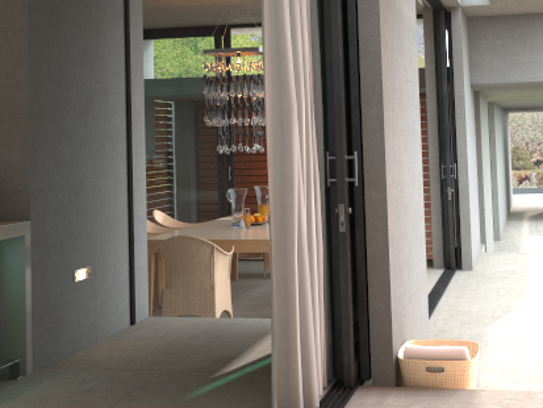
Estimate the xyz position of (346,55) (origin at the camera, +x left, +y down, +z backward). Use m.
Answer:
(-0.44, -0.86, -6.75)

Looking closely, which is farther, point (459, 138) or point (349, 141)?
point (459, 138)

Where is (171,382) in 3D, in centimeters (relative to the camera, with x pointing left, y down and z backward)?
(57, 99, -676)

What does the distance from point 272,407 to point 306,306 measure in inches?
20.6

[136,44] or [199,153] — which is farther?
[199,153]

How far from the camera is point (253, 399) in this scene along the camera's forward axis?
6.30 m

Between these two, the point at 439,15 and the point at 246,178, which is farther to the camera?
the point at 246,178

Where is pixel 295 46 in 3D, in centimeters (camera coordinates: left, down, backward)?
(-13, -83, -609)

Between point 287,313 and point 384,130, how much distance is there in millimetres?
1265

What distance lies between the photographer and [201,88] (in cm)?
1611

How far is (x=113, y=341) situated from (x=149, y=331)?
462 millimetres

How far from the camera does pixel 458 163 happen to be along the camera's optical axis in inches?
577

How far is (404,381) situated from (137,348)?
2007mm

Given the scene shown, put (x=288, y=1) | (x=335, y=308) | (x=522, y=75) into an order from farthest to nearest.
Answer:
(x=522, y=75) → (x=335, y=308) → (x=288, y=1)

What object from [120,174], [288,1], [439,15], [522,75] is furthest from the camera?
[522,75]

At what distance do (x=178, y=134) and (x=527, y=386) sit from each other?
8.98m

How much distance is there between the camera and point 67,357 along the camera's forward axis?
759cm

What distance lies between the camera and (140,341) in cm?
812

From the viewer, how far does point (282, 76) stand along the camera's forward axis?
590cm

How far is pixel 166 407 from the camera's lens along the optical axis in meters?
6.15

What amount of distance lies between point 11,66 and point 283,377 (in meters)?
2.59

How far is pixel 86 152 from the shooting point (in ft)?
26.1

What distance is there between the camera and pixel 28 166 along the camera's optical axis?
7.05 m
